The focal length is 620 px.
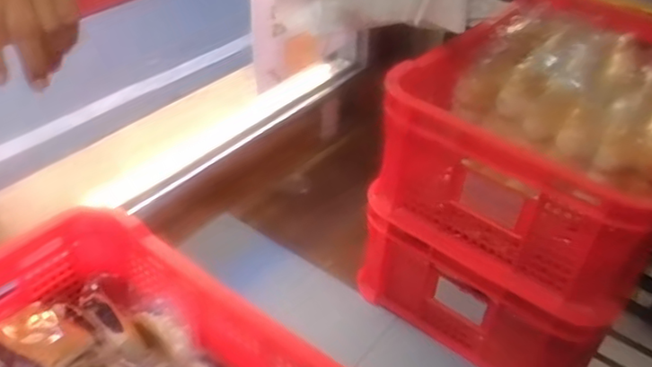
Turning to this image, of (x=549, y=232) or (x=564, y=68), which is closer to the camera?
(x=549, y=232)

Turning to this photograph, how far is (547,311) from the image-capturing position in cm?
73.8

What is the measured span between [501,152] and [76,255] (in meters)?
0.550

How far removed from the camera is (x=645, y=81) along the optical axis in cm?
84.4

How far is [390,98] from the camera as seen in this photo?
0.758 metres

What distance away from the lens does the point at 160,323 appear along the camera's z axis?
0.784 m

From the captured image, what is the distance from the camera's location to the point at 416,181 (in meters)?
0.805

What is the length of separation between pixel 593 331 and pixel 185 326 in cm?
50.4

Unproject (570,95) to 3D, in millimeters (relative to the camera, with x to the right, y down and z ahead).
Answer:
(335, -121, 839)

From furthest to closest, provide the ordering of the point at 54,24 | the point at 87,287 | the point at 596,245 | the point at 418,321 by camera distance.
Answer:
the point at 418,321
the point at 87,287
the point at 596,245
the point at 54,24

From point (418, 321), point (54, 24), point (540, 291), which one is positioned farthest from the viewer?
point (418, 321)

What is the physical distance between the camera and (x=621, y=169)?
0.796m

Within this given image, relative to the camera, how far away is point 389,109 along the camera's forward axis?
0.768 metres

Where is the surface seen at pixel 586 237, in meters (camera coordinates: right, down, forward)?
(0.290, 0.060, 0.675)

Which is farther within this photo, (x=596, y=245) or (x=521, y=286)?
(x=521, y=286)

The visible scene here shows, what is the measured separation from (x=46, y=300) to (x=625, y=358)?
1.276 m

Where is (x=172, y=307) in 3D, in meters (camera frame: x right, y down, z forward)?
(-0.194, 0.158, 0.806)

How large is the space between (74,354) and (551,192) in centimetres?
60.1

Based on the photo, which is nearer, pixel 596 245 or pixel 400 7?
pixel 596 245

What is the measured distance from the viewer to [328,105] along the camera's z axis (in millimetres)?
1211

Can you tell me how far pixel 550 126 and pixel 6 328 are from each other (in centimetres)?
72.4

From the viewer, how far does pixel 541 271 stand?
74.0cm

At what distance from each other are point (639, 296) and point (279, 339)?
4.101ft
